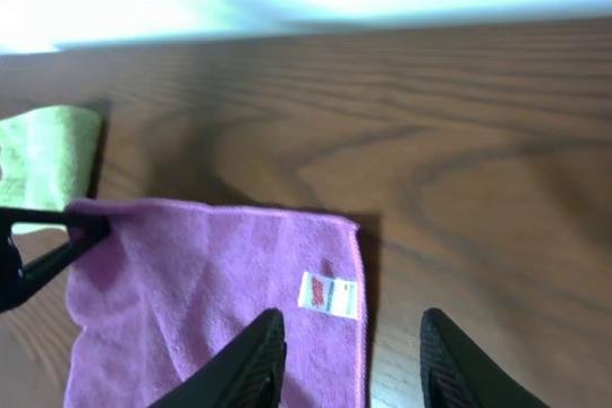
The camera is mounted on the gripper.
If we moved the mauve cloth seen at x=197, y=264 instead of the camera, which way sideways would it need to go to be horizontally centred in the photo?
A) right B) left
=> A
left or right: which way does the mauve cloth seen at x=197, y=264 go to reach the small white tag?
A) left B) right
=> B
Would a finger opening of 4 cm be wide enough for the small white tag?
A) No B) Yes
=> B
